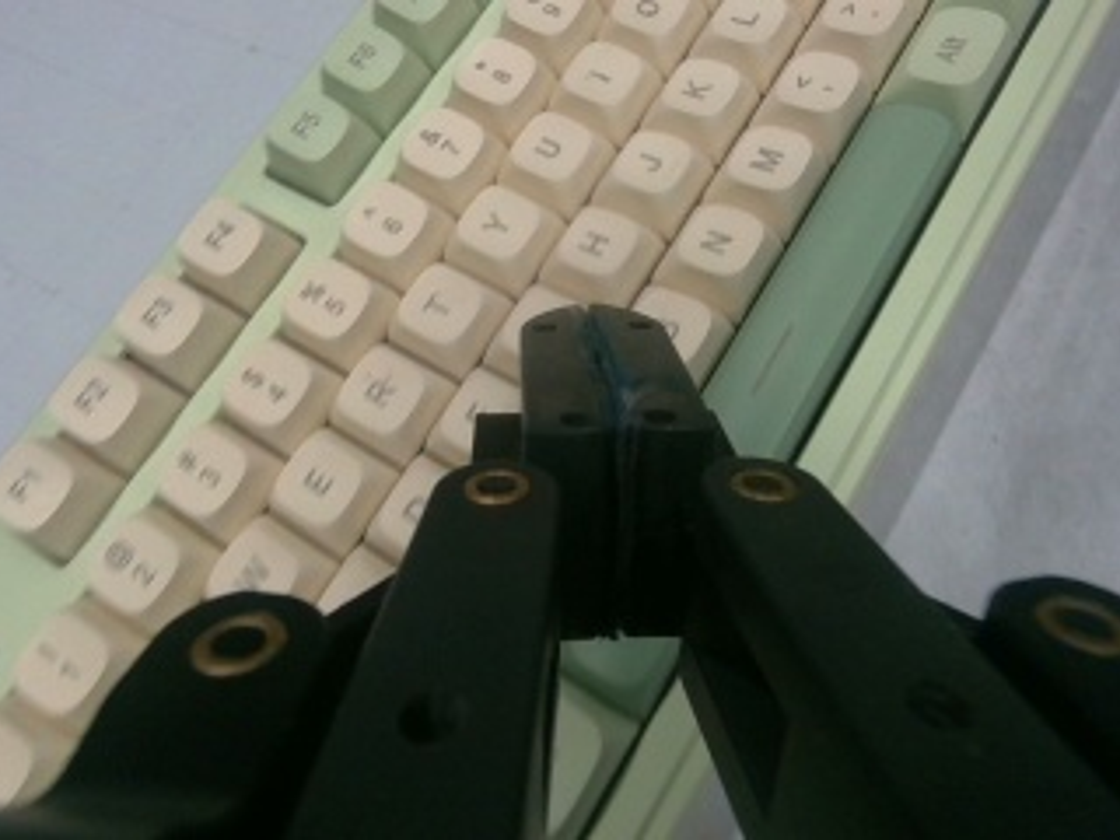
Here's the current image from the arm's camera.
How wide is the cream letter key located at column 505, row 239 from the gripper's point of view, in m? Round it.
0.02 metres
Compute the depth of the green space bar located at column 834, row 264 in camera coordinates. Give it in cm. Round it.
14 centimetres
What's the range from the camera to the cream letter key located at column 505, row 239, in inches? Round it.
6 inches
